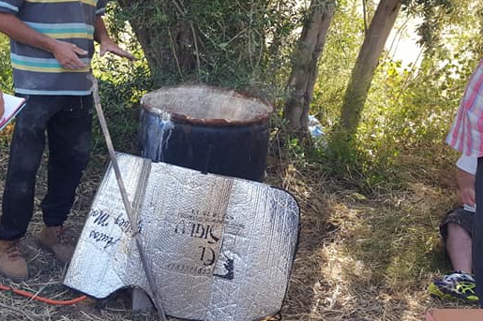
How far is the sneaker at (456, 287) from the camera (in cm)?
348.6
